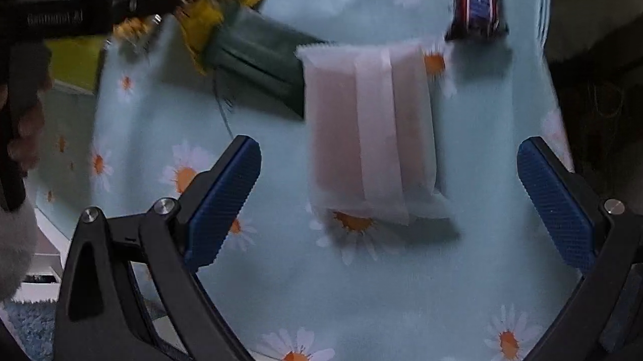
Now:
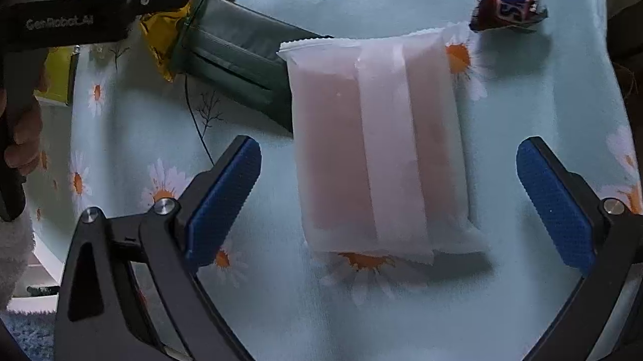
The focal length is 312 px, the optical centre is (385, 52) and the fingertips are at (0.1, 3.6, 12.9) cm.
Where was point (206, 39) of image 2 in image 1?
[237, 40]
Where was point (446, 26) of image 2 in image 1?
[425, 38]
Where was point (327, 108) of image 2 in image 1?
[332, 96]
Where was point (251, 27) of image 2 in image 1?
[274, 33]
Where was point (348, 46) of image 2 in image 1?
[349, 51]
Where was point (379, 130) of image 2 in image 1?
[369, 114]
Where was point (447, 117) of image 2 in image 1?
[421, 107]
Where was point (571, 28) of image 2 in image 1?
[525, 42]
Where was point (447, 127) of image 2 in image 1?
[420, 114]
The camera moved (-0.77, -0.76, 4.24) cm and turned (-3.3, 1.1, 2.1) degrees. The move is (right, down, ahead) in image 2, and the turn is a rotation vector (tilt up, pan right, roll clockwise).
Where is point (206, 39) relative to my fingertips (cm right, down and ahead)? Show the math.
In image 1: (237, 40)
Lens distortion: too large to triangulate
Depth by eye ≈ 15.1 cm
Right of the camera ≈ -9.8 cm
Down from the camera ≈ -0.8 cm
From the fingertips = (right, down, depth) - fingertips = (-9.8, -0.8, 15.1) - (0.1, 3.6, 12.9) = (-9.9, -4.4, 2.2) cm
Would closing now pinch that exact spot? no
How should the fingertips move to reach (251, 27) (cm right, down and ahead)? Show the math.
In image 1: (274, 33)
Lens distortion: too large to triangulate
Depth by eye ≈ 15.2 cm
Right of the camera ≈ -7.0 cm
Down from the camera ≈ -1.3 cm
From the fingertips = (right, down, depth) - fingertips = (-7.0, -1.3, 15.2) - (0.1, 3.6, 12.9) = (-7.1, -4.9, 2.3) cm
Would closing now pinch that exact spot? no
